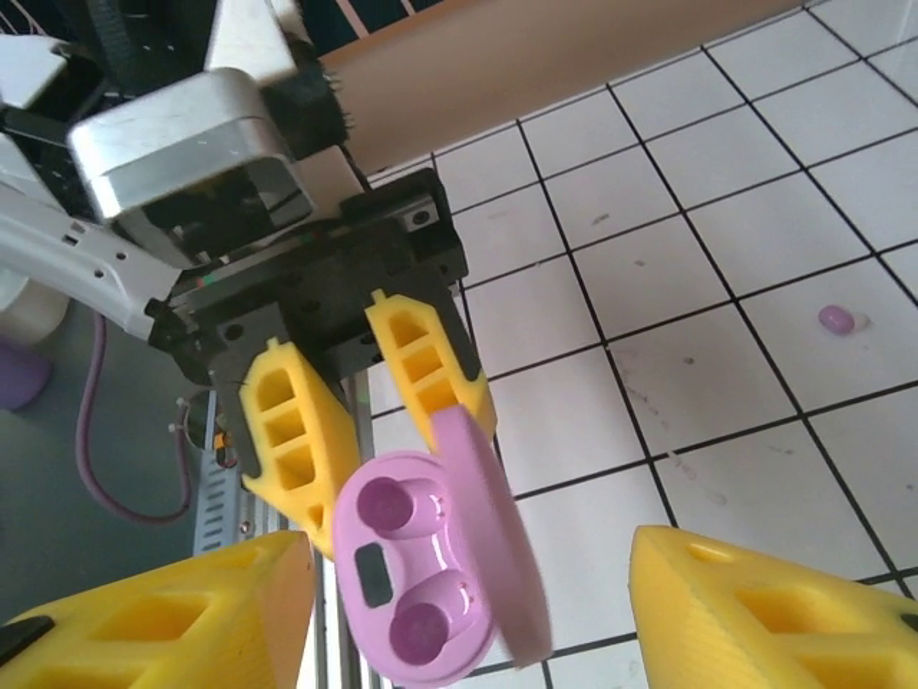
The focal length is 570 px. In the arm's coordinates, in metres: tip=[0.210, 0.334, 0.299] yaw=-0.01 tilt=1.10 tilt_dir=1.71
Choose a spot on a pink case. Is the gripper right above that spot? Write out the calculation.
Pink case: pixel (456, 582)
Where the gripper would land: (515, 600)
Error right in the image ≈ -0.019 m
Error up in the image ≈ 0.009 m
Image right, in the arm's axes = (cos(yaw), sin(yaw)) = (cos(-0.01), sin(-0.01)) = (1.000, -0.010)
Image up, in the arm's axes = (-sin(yaw), cos(yaw)) = (0.010, 1.000)
Move = error right * image right + error up * image up = -0.019 * (1.000, -0.010) + 0.009 * (0.010, 1.000) = (-0.019, 0.009) m
Goal = tip + move = (0.210, 0.334) + (-0.019, 0.009) = (0.191, 0.343) m
Length of the move = sqrt((-0.019)^2 + 0.009^2) = 0.021 m
Lined up (within 0.02 m)? 0.021 >= 0.02, so no
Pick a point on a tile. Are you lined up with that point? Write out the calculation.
Tile: pixel (699, 379)
Where the gripper would land: (515, 600)
Error right in the image ≈ 0.088 m
Error up in the image ≈ 0.187 m
Image right, in the arm's axes = (cos(yaw), sin(yaw)) = (cos(-0.01), sin(-0.01)) = (1.000, -0.010)
Image up, in the arm's axes = (-sin(yaw), cos(yaw)) = (0.010, 1.000)
Move = error right * image right + error up * image up = 0.088 * (1.000, -0.010) + 0.187 * (0.010, 1.000) = (0.090, 0.186) m
Goal = tip + move = (0.210, 0.334) + (0.090, 0.186) = (0.300, 0.520) m
Length of the move = sqrt(0.090^2 + 0.186^2) = 0.207 m
Lined up (within 0.02 m)? 0.207 >= 0.02, so no
